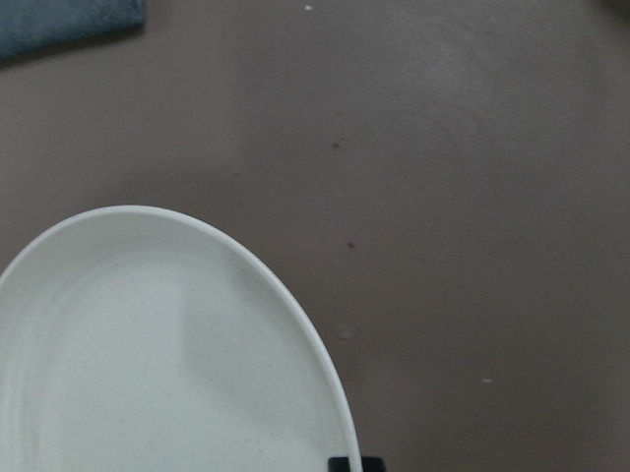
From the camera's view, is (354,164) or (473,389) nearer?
(473,389)

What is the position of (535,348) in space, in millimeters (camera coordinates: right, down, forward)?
(97, 50, 200)

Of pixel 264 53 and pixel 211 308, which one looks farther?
pixel 264 53

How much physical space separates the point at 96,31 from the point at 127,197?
0.329 ft

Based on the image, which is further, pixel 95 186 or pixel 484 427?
pixel 95 186

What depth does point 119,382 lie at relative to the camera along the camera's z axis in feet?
0.704

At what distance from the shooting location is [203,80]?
249 millimetres

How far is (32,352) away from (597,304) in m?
0.264

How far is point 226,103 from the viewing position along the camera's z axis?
24.4 cm

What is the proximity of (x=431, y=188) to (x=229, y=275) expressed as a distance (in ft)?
0.336

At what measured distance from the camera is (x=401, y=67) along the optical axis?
0.735 feet

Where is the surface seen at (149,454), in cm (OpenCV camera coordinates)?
(-7.6, 10.1, 20.8)

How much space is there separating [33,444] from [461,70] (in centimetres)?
27.8

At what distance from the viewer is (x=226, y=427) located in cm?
19.8

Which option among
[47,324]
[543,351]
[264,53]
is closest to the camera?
[543,351]

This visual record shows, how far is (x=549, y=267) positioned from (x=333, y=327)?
10.2cm

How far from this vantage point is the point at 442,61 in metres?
0.220

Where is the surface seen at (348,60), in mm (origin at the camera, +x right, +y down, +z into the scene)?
(17, -88, 231)

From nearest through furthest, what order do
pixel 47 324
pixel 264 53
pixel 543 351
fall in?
pixel 543 351
pixel 47 324
pixel 264 53

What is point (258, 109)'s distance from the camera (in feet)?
0.788

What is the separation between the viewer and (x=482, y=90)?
0.703ft

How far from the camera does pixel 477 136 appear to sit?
0.699ft

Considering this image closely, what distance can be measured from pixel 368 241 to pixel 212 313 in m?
0.081
